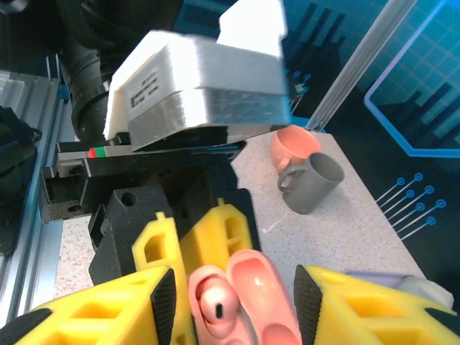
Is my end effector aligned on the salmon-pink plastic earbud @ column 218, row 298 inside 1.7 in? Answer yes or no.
yes
